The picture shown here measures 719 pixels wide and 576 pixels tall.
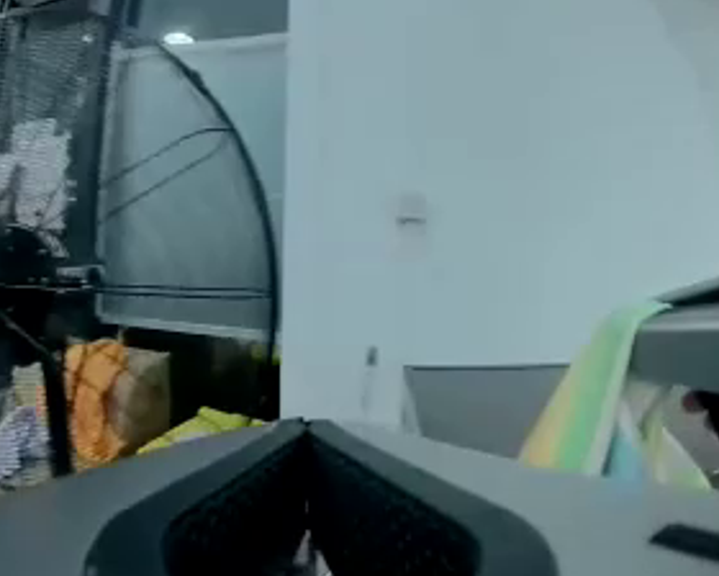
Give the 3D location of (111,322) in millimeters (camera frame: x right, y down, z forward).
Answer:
(-1078, 183, 1504)

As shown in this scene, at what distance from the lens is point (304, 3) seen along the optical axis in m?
1.008

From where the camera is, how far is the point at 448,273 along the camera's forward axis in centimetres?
113.4

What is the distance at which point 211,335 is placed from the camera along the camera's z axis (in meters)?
1.551

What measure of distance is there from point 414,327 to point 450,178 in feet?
1.464

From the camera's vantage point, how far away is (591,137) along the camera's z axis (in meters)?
1.081

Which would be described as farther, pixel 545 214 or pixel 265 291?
pixel 265 291

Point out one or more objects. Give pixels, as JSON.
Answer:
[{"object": "cloth", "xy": [612, 389]}]

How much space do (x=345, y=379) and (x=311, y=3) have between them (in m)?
1.175

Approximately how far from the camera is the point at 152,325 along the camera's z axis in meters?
1.510

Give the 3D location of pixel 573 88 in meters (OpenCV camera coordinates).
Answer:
(0.691, -0.591, 1.061)

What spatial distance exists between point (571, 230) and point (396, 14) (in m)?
0.848

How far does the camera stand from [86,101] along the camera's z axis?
1.304 meters

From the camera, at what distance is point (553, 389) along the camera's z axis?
0.748 metres

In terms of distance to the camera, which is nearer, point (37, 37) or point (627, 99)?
point (627, 99)

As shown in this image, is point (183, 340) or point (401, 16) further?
point (183, 340)

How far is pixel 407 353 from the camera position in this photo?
116.3 cm

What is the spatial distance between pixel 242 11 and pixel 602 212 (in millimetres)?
1613
